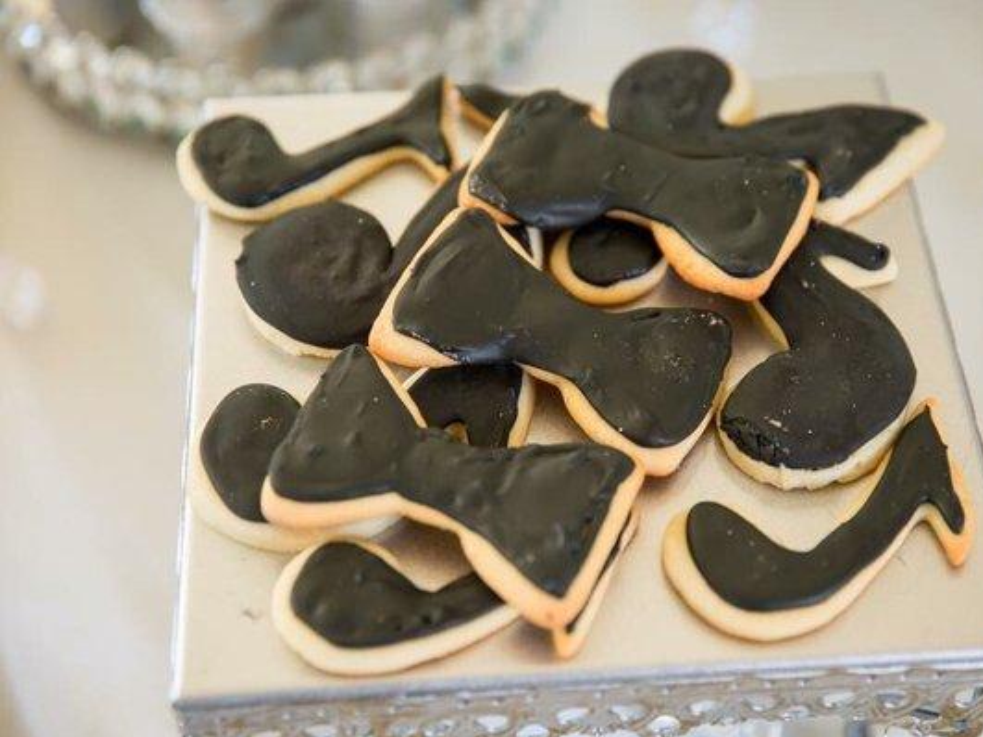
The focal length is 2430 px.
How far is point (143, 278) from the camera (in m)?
0.761
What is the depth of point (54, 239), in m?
0.769
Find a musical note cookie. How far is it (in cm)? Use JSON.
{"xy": [837, 562], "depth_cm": 58.2}
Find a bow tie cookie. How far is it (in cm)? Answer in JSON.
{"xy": [556, 339], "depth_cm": 60.3}
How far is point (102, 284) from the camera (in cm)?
76.0
